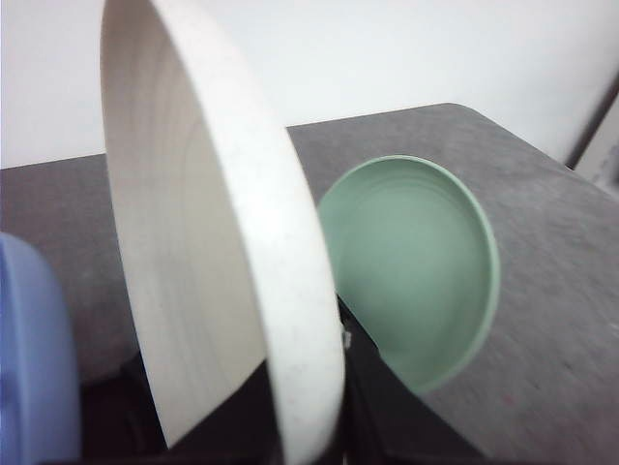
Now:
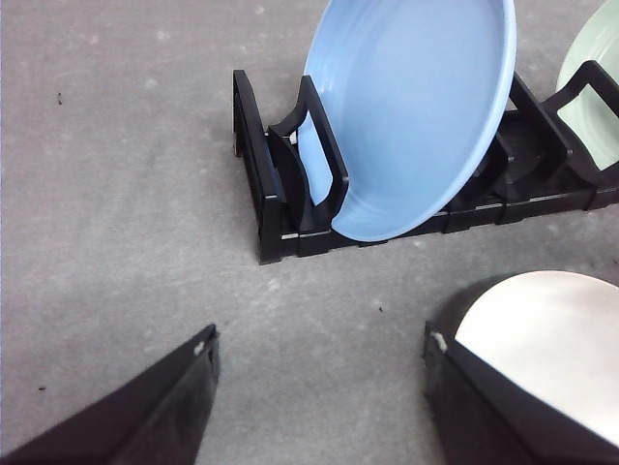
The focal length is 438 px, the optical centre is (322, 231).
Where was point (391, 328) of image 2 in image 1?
out of view
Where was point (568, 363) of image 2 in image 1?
out of view
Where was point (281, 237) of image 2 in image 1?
out of view
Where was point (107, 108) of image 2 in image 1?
out of view
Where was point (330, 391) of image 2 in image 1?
out of view
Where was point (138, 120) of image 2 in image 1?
out of view
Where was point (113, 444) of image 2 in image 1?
on the gripper
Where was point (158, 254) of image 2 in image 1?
out of view
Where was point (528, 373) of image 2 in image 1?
out of view
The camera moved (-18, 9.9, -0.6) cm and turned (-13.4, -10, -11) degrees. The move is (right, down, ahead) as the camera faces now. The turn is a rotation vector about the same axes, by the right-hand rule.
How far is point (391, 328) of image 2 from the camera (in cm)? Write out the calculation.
Match in image 1: out of view, so can't triangulate
Estimated depth ≈ 31.6 cm
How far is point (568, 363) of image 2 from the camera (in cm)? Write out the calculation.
Match in image 1: out of view, so can't triangulate
Estimated depth ≈ 31.7 cm
